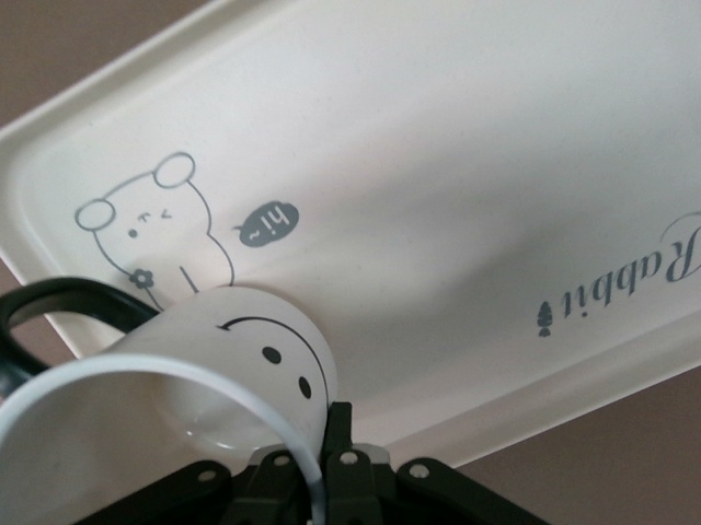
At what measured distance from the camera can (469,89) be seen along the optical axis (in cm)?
16.9

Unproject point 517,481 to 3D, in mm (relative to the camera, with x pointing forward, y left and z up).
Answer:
(216, -84, -110)

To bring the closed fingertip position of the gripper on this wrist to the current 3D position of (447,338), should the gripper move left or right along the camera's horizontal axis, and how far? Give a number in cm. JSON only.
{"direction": "right", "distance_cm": 5.4}

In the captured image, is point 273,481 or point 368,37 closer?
point 273,481

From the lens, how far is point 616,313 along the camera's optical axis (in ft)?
0.64

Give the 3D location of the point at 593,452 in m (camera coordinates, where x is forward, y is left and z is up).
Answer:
(0.211, -0.120, -0.093)

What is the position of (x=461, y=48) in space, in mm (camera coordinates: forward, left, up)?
(165, -42, 86)

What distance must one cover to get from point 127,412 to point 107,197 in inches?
3.55

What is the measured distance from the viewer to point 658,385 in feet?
0.66

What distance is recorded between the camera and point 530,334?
196mm

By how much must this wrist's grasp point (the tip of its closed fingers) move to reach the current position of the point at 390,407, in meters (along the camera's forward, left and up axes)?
(0.042, -0.028, -0.006)

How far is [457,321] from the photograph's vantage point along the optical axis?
7.66 inches

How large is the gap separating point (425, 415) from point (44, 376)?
0.519ft

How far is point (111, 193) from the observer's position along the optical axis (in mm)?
180

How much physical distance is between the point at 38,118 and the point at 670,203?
0.26 meters

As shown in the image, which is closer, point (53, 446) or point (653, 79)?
point (53, 446)

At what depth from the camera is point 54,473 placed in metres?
0.13

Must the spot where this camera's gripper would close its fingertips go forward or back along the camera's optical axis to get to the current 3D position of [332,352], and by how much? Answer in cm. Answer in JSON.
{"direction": "forward", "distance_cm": 3.5}

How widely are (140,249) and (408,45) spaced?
0.14 metres

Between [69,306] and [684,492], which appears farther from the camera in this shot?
[684,492]

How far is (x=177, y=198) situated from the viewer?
18.0cm

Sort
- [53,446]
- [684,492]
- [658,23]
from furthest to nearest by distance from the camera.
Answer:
1. [684,492]
2. [658,23]
3. [53,446]

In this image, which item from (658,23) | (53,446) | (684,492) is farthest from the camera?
(684,492)

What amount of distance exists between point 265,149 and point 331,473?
0.12m

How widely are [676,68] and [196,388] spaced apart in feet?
0.78

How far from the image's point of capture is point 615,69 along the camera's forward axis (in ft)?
0.55

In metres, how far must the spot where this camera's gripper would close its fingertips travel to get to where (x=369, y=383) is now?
0.04
